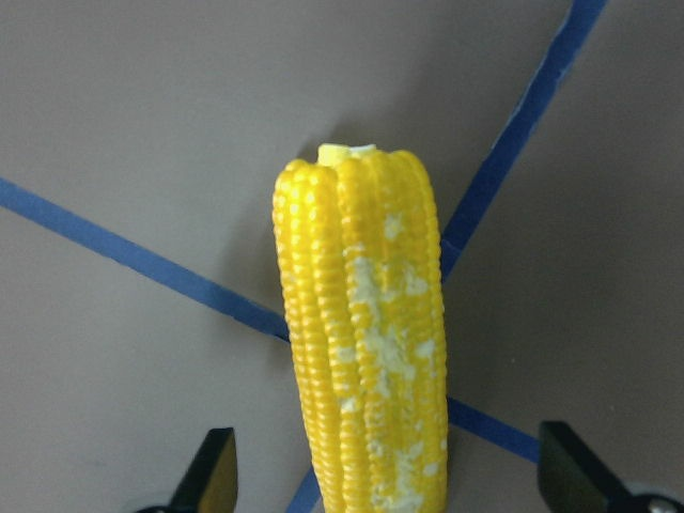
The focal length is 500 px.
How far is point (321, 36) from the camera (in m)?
0.166
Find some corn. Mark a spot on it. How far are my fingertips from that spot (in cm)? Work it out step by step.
Where the fingertips would meet: at (383, 436), depth ≈ 16.0 cm
Corn: at (355, 214), depth ≈ 13.3 cm
Forward = object depth − fingertip depth = 13.3 − 16.0 = -2.7 cm
Right of the fingertips ≈ -1.0 cm
Down from the fingertips ≈ -6.9 cm
Straight-line distance = √(forward² + right² + down²) = √((-2.7)² + (-1.0)² + (-6.9)²) = 7.5 cm
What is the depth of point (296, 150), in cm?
17.5
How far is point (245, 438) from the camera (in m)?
0.202
